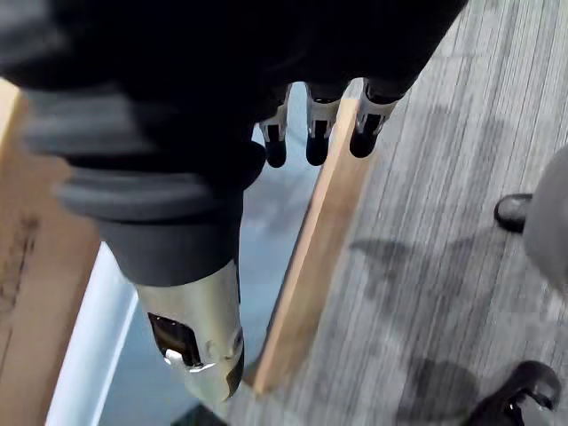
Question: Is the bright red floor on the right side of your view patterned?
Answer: The floor is grey, with a streaked pattern.

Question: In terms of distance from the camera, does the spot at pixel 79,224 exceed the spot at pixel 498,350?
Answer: no

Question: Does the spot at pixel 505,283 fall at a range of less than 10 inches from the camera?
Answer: no

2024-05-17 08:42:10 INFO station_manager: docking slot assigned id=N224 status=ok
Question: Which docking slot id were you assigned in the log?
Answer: The assigned docking slot id is N224.

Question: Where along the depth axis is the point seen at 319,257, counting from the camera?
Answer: 23.0 inches from the camera.

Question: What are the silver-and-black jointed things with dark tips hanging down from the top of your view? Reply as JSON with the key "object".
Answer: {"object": "robotic fingers"}

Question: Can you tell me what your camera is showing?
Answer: My black and silver robotic fingers are in the foreground, above a light blue surface with a brown edge, with a grey streaked floor and some black shoe-like objects to the right.

